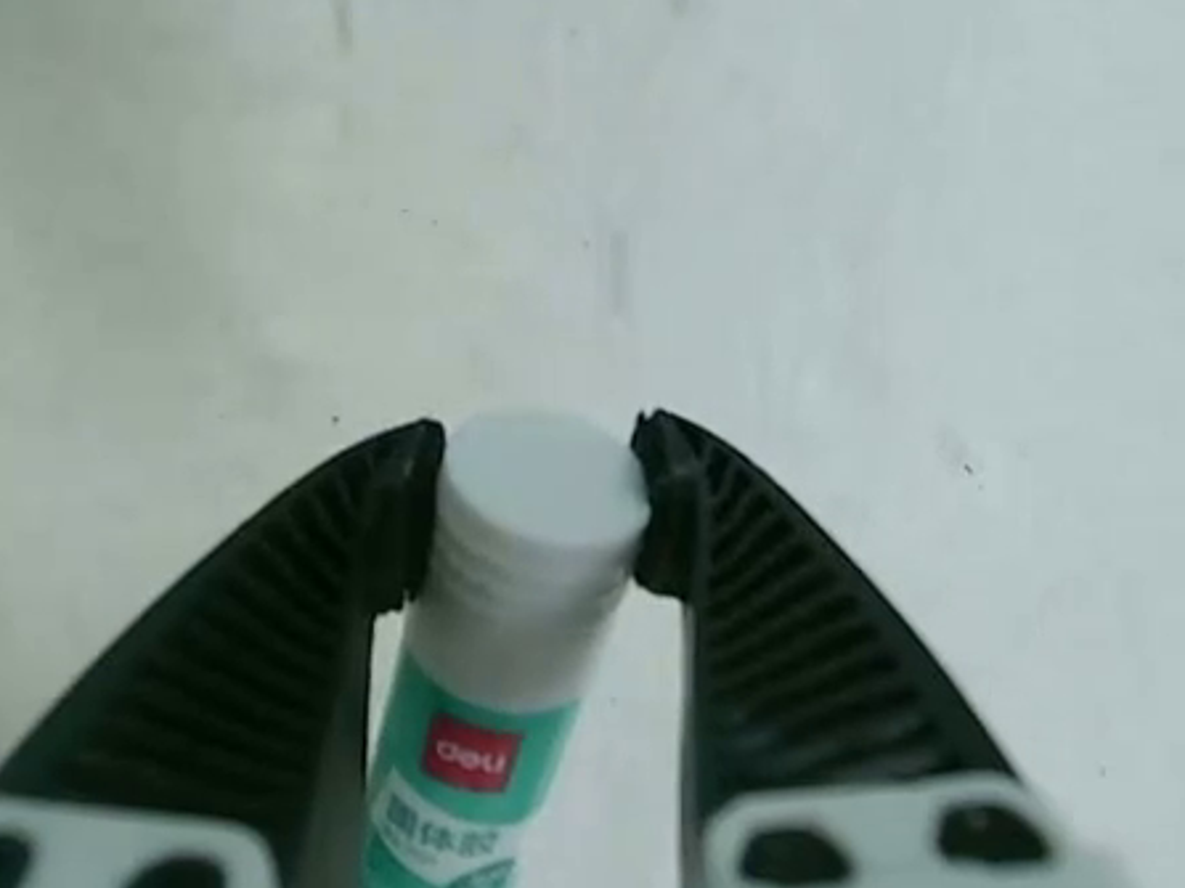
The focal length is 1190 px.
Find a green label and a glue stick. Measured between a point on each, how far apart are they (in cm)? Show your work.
Green label: pixel (462, 772), depth ≈ 13.6 cm
Glue stick: pixel (544, 494), depth ≈ 12.7 cm
Offset across the image ≈ 3.4 cm
Depth offset = 13.6 - 12.7 = 0.9 cm
Distance = √(offset across the image² + depth offset²) = √(3.4² + 0.9²) = 3.5 cm
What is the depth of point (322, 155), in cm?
27.9
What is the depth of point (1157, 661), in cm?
30.2
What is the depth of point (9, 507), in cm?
27.0
